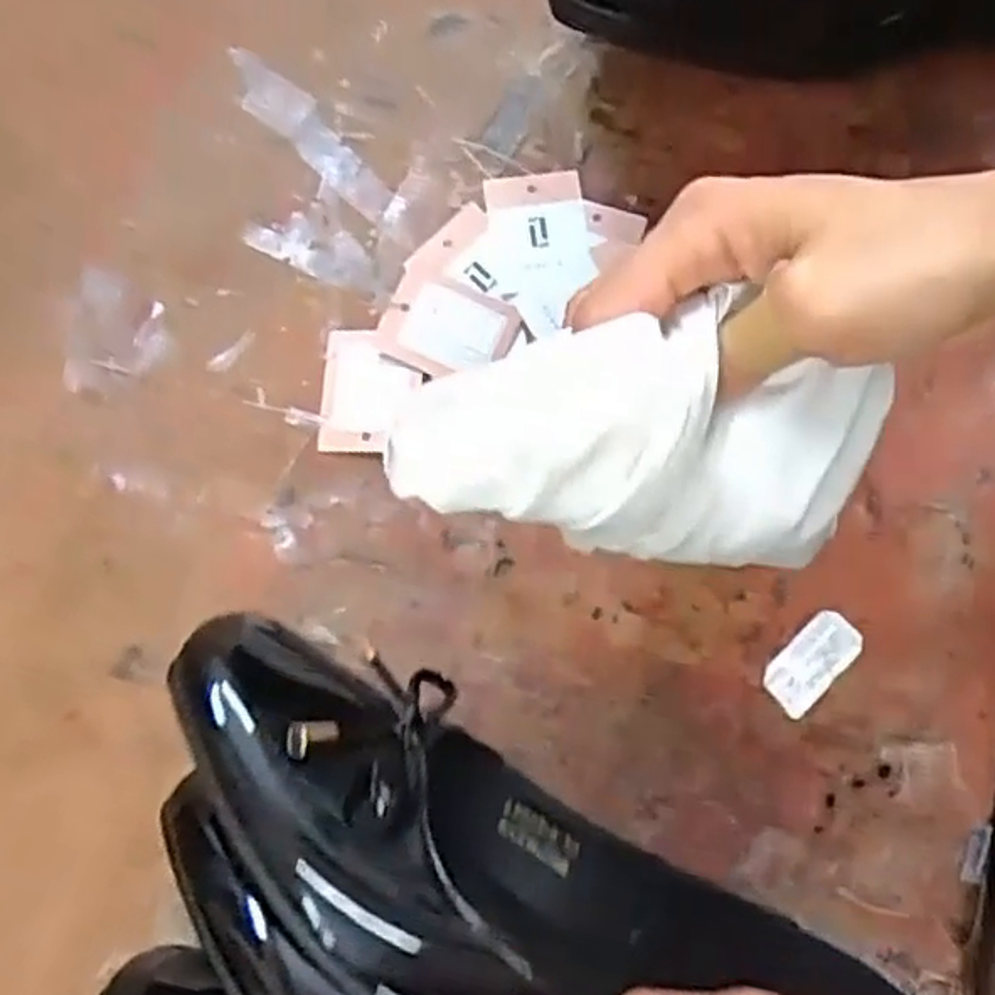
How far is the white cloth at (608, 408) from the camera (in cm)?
27.3
